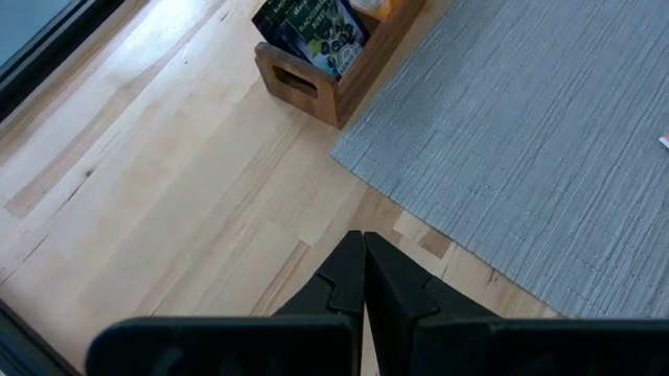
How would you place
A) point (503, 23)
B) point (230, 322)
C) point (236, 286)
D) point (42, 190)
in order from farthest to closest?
point (503, 23)
point (42, 190)
point (236, 286)
point (230, 322)

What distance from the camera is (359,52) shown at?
28.8 centimetres

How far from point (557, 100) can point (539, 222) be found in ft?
0.399

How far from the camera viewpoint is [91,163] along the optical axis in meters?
0.300

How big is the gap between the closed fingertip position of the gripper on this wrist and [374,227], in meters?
0.170

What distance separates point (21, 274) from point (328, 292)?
32.9cm

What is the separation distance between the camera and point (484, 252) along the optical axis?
0.885ft

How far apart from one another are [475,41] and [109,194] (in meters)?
0.370

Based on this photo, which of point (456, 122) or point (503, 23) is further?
point (503, 23)

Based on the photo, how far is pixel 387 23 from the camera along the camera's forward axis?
0.283 m

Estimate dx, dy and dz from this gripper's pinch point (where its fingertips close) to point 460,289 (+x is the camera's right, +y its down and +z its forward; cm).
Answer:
(8.6, 5.8, 15.2)

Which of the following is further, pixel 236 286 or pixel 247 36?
pixel 247 36

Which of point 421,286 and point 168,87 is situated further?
point 168,87

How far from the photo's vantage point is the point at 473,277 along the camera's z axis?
10.40 inches

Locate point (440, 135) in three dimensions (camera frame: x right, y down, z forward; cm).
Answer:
(9.3, -5.0, 30.2)

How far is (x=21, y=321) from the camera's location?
0.259 metres

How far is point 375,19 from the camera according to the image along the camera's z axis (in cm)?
28.3

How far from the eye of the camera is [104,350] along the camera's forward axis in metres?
0.035

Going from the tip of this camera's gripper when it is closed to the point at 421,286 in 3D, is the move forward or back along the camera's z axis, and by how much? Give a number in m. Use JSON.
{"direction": "back", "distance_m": 0.040}

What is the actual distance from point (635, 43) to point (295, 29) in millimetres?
333

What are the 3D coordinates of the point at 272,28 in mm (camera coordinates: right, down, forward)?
(-49, -123, 256)

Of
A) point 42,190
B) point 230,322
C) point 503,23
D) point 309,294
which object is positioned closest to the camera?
point 230,322

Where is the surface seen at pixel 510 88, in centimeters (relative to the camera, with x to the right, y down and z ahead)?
(16.3, -9.7, 31.6)

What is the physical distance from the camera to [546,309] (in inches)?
10.08

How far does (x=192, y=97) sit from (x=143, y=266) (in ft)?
0.521

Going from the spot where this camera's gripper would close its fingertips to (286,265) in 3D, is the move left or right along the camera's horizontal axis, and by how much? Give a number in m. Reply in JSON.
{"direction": "left", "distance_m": 0.050}

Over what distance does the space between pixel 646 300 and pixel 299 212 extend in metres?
0.278
